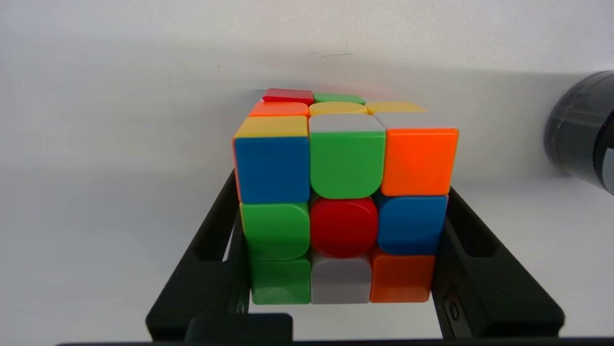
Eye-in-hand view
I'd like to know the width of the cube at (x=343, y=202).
20 mm
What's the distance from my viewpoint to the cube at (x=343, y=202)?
88 mm
